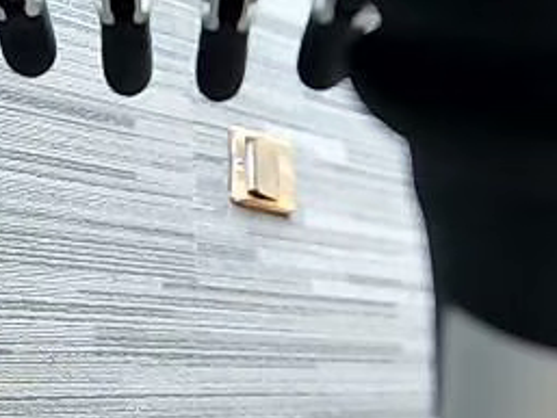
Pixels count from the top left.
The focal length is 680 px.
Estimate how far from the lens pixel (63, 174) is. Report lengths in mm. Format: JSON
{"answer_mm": 729}
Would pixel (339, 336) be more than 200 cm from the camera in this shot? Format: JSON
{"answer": false}
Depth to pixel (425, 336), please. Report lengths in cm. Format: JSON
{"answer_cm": 107.5}
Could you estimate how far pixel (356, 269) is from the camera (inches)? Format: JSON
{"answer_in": 39.5}
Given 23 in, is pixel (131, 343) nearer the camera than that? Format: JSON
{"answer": false}
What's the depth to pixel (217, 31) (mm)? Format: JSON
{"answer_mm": 171}
